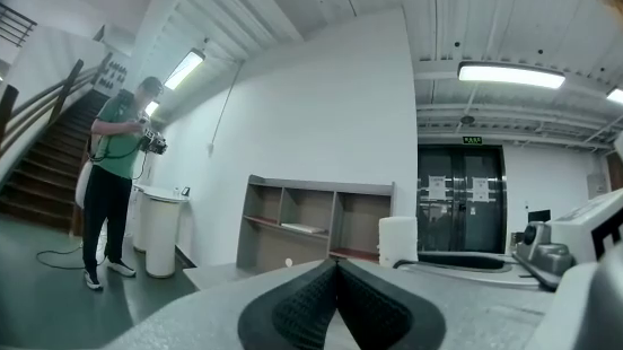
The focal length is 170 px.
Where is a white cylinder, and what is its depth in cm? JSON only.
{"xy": [396, 232], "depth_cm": 12.5}
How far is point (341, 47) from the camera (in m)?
1.166
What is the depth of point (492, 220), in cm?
252.1
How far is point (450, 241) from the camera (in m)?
2.769
